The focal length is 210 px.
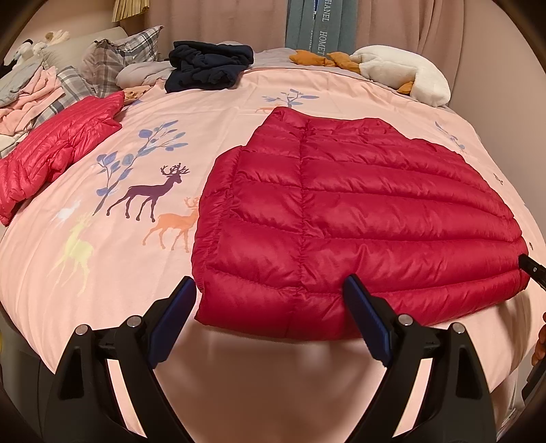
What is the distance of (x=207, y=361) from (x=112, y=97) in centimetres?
69.2

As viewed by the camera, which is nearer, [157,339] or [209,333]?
[157,339]

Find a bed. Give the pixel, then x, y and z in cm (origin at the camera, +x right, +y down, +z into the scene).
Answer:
(102, 272), at (-16.7, 5.0, 15.3)

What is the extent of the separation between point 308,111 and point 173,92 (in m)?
0.486

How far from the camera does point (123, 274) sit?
0.510 ft

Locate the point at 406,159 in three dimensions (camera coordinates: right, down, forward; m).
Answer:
(0.121, -0.055, 0.154)

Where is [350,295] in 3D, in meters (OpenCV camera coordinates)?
(0.042, 0.039, 0.100)

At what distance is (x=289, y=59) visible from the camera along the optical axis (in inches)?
31.80

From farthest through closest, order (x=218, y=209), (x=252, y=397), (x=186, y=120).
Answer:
(x=186, y=120), (x=218, y=209), (x=252, y=397)

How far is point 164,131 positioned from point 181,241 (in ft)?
0.978

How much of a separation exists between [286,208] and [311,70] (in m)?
0.679

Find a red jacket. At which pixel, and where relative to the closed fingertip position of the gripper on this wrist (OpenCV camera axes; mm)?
(358, 211), offset (57, -41, -2)

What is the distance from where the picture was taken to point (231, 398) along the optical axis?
10.1 centimetres

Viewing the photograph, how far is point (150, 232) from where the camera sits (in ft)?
0.627

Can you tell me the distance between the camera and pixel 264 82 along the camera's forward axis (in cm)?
59.4

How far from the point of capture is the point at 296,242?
12.4 cm

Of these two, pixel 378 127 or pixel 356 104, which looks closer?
pixel 378 127

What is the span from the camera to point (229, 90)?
56.4 centimetres

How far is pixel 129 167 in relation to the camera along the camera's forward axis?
275mm
